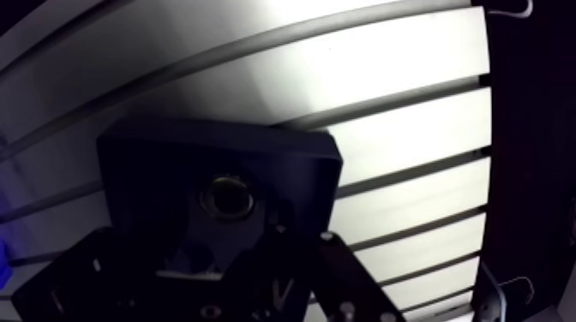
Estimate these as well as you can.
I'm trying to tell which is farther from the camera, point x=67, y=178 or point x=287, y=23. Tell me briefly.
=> Point x=67, y=178, by depth.
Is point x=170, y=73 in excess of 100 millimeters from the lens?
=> Yes
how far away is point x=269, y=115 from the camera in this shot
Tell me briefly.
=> 177 millimeters from the camera.
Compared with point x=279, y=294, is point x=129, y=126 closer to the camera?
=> No
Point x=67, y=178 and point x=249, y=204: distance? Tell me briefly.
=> Somewhere around 132 millimeters.
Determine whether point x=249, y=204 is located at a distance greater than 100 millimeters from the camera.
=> Yes
